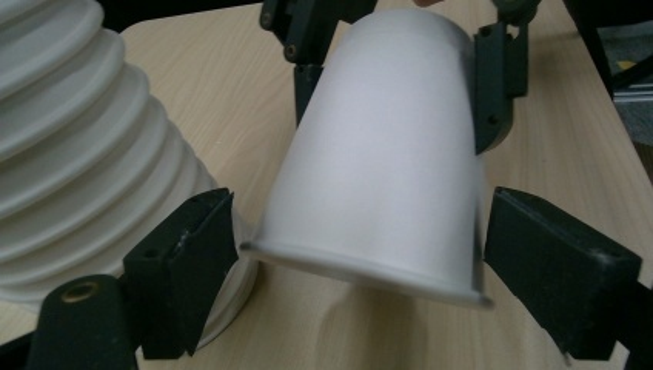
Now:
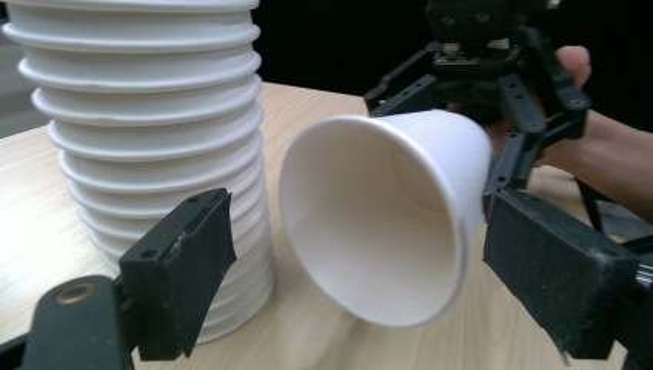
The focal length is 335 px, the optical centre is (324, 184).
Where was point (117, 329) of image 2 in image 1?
on the gripper
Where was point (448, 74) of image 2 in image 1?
out of view
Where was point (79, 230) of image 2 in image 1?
hidden
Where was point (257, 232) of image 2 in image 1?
hidden
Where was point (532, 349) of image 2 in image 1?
hidden
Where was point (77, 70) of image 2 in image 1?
out of view
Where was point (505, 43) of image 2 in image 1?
out of view
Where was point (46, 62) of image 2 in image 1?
out of view
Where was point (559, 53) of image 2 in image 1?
out of view
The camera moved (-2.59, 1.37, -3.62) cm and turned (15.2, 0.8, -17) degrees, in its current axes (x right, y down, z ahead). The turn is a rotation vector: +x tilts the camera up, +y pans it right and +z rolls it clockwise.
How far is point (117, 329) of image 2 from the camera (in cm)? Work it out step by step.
Match in image 1: it moves with the camera, so can't triangulate
Depth by eye ≈ 5.4 cm
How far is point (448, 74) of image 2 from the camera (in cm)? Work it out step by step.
Match in image 1: out of view, so can't triangulate
Depth by eye ≈ 20.5 cm
